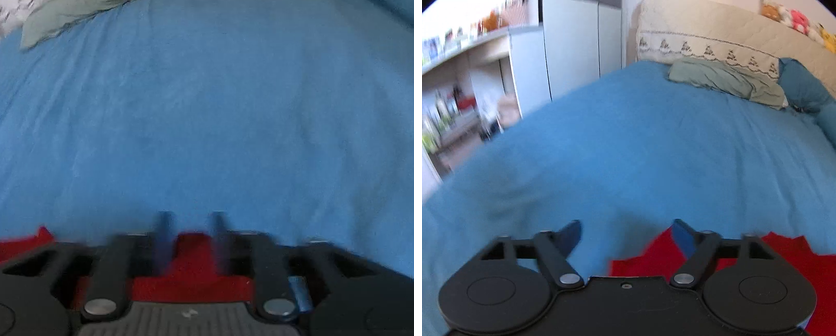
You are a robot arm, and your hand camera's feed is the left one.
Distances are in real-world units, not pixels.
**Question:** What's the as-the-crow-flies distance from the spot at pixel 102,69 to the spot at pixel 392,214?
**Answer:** 18.2 inches.

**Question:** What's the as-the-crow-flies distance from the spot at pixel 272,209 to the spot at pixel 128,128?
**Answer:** 7.5 inches.

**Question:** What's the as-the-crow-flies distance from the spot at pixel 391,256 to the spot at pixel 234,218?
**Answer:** 4.4 inches.

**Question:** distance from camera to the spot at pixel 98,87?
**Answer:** 16.6 inches.

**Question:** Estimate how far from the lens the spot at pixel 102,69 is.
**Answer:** 18.3 inches.

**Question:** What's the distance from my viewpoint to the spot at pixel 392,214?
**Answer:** 6.8 inches.

